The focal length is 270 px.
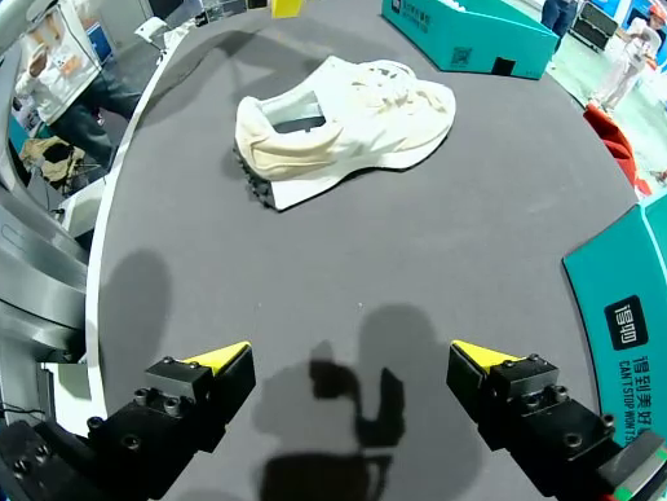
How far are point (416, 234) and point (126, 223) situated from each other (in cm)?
39.9

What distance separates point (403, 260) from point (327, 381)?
0.14 meters

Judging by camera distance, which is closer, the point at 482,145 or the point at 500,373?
the point at 500,373

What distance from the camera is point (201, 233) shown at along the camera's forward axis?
301 millimetres

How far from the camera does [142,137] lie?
0.40 m

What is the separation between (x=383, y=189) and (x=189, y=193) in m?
0.25

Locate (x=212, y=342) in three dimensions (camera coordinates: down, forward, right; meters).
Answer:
(0.093, 0.251, -0.125)

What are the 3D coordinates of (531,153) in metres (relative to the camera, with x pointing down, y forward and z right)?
(-0.152, 0.326, 0.306)

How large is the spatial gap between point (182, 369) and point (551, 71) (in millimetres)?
891

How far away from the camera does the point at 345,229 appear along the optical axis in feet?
0.95

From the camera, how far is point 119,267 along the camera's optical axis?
0.959 ft

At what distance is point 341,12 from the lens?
57.4 cm

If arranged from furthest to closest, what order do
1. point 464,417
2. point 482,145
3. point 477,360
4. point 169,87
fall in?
point 169,87, point 482,145, point 464,417, point 477,360

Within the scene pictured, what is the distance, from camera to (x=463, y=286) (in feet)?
0.84

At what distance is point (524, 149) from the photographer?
1.079 ft

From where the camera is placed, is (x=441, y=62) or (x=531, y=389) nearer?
(x=531, y=389)

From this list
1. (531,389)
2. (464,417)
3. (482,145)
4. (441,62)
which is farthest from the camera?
(441,62)

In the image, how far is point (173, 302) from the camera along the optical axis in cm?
26.9

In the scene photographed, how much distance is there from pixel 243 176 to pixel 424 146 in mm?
228

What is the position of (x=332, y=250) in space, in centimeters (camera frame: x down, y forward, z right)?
(0.0, 28.2, -0.1)

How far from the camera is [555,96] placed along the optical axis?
39.9 cm

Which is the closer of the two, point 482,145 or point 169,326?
point 169,326

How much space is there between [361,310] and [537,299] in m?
0.20
